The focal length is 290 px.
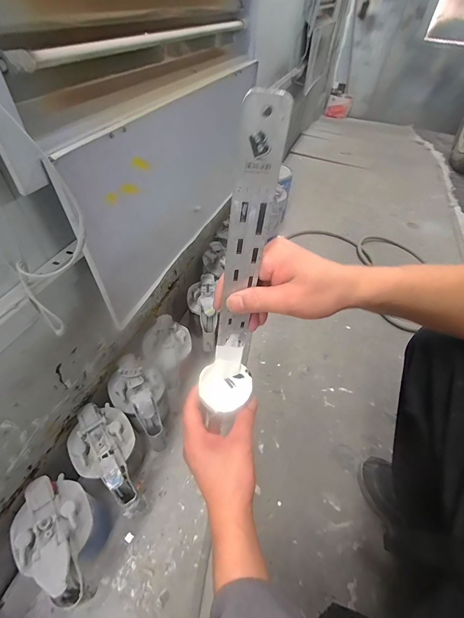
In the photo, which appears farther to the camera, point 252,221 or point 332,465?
point 332,465

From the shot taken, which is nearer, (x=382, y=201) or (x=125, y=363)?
(x=125, y=363)

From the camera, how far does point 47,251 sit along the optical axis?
387 mm

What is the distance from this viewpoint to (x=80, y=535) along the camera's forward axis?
0.452m

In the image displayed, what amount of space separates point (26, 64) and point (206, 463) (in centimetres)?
40.7

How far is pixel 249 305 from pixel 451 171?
2389 millimetres

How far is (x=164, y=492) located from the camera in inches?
24.08

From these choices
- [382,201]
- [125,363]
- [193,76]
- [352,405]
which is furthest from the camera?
[382,201]

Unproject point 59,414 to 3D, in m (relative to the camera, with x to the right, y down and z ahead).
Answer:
(-0.297, 0.182, 0.507)

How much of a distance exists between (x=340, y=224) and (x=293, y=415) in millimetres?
1021

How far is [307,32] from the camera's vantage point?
1.413 meters

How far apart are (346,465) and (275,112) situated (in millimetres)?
725

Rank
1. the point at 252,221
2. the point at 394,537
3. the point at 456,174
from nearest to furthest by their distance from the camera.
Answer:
1. the point at 252,221
2. the point at 394,537
3. the point at 456,174

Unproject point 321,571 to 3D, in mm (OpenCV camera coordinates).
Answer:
(166, 491, 548)

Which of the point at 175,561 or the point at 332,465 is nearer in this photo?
the point at 175,561

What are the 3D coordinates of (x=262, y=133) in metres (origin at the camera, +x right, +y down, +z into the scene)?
(0.020, -0.114, 0.191)

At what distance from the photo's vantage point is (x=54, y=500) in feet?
1.533

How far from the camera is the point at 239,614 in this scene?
0.227 meters

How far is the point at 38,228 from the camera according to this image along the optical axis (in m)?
0.362

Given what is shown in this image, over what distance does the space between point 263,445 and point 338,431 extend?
0.192 metres

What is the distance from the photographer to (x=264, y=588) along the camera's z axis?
248 mm

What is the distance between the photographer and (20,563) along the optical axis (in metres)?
0.416

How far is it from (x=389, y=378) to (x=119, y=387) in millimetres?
708
